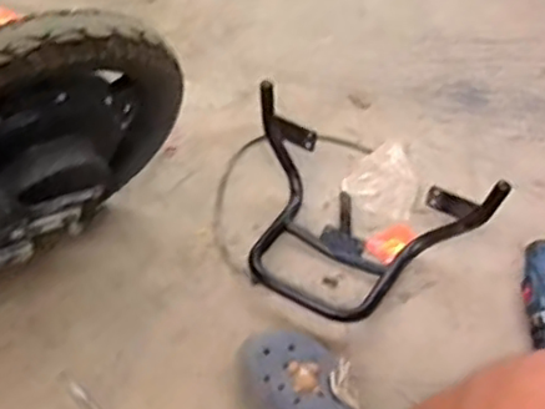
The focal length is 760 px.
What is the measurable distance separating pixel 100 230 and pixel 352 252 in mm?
330

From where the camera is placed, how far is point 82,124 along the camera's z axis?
0.81m

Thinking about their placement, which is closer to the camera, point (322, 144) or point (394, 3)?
point (322, 144)

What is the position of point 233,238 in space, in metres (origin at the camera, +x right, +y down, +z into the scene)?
(-0.051, 0.045, 1.001)

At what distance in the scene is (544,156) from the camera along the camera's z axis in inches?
45.42

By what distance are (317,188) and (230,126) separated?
17.6 centimetres

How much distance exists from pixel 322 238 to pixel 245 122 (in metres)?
0.24

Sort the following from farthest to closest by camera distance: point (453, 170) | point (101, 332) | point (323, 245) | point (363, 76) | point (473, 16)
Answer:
point (473, 16) > point (363, 76) > point (453, 170) > point (323, 245) > point (101, 332)

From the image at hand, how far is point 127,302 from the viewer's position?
0.91 m

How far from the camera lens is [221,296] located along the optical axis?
936mm

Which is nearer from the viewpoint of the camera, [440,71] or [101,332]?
[101,332]

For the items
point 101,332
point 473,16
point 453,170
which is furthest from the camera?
point 473,16

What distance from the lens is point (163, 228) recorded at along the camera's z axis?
1.00 meters

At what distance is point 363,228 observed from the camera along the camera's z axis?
1.02 metres

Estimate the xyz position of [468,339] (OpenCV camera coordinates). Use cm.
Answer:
(24.0, 16.6, 93.5)

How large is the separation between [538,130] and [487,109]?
0.278 feet

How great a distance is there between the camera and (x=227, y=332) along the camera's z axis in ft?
2.94

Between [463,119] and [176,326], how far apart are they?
580 mm

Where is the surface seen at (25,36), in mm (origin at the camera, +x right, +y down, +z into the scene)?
(-221, -150, 671)

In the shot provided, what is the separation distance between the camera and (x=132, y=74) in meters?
0.78

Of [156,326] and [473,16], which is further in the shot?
[473,16]

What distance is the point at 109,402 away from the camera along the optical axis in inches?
32.68

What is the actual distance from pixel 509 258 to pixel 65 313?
577 mm
